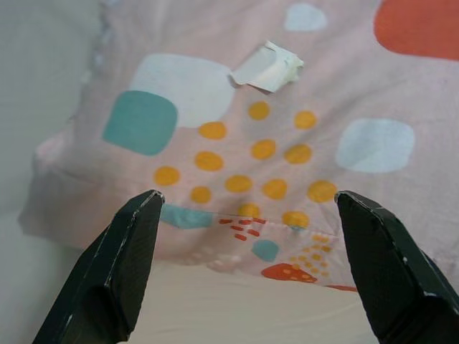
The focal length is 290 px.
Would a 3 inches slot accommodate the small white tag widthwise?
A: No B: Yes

B: Yes

